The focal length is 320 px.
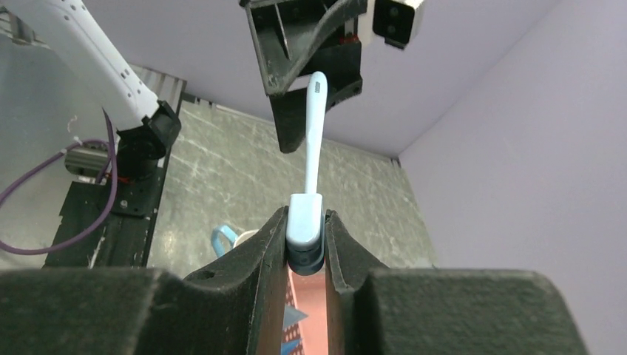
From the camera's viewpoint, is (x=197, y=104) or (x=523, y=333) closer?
(x=523, y=333)

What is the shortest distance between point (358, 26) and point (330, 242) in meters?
0.27

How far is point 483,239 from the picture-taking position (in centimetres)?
78.3

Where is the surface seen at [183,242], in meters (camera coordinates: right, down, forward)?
(-0.235, 0.115, 0.555)

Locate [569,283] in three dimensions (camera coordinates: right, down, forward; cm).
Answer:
(48.1, 20.7, 61.0)

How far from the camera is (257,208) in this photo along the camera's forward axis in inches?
26.63

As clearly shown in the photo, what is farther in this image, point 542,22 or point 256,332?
point 542,22

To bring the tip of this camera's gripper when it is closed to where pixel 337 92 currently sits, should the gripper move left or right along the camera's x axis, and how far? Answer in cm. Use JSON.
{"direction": "right", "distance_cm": 2.4}

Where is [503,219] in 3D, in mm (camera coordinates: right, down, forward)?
(435, 102, 751)

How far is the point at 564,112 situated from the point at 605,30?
6.96 inches

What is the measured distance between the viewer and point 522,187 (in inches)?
28.81

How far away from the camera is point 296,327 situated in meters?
0.49

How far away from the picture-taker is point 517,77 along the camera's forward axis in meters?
0.81

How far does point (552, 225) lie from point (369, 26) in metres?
0.61

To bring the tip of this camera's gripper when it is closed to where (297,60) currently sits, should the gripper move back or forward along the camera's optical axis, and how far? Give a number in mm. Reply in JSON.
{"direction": "forward", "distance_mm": 96}

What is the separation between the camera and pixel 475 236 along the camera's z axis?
2.633 feet

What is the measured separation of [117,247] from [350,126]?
2.257 ft

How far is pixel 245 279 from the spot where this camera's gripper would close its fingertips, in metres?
0.08

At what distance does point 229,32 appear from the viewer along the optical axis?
710 mm

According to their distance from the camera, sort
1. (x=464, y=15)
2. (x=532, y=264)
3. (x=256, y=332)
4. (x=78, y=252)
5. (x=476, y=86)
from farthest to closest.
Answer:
(x=476, y=86) → (x=464, y=15) → (x=532, y=264) → (x=78, y=252) → (x=256, y=332)

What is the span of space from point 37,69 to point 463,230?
1.00m

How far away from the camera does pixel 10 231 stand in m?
0.44

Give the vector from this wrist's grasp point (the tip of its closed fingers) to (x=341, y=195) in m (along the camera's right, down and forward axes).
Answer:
(0.065, 0.032, 0.685)

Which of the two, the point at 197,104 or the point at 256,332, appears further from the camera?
the point at 197,104

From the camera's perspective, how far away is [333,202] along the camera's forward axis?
2.643ft

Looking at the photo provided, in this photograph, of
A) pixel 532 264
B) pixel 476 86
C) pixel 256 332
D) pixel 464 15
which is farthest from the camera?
pixel 476 86

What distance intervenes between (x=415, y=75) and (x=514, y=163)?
1.092 ft
